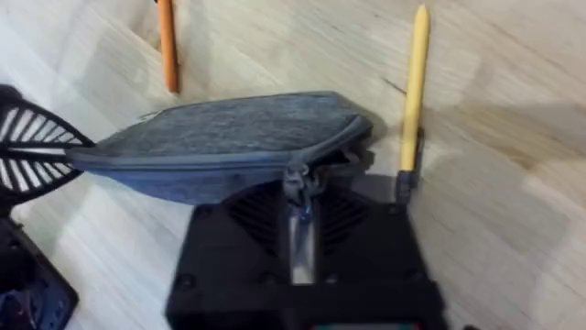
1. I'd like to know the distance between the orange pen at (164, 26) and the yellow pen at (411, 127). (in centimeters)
I'd say 23.3 centimeters.
